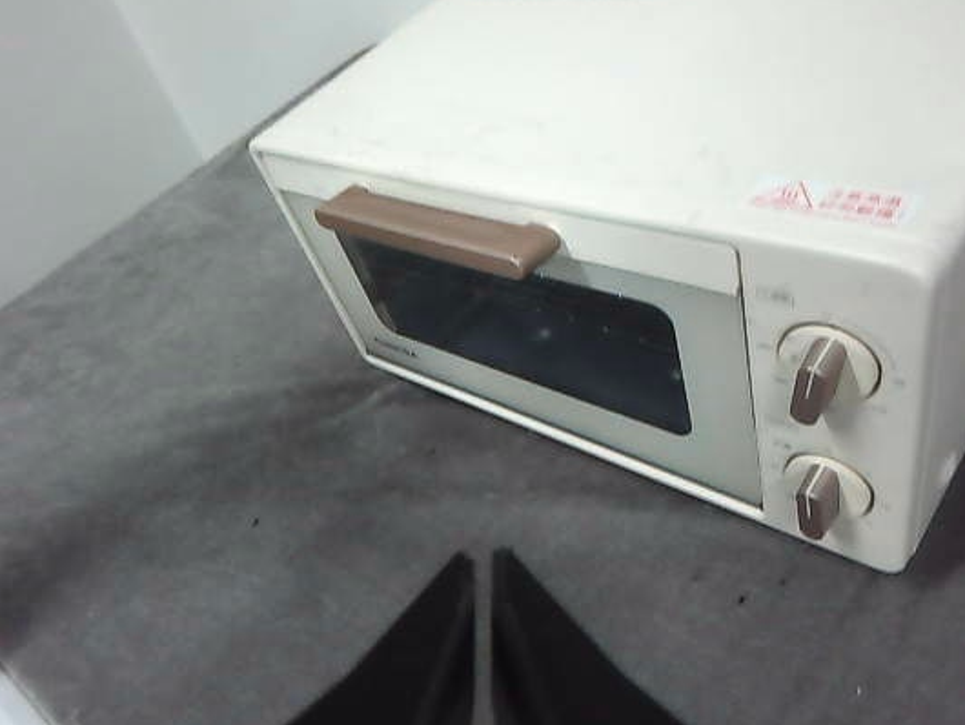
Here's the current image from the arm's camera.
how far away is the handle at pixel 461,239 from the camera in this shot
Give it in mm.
~358 millimeters
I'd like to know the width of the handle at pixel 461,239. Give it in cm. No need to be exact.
~2 centimeters
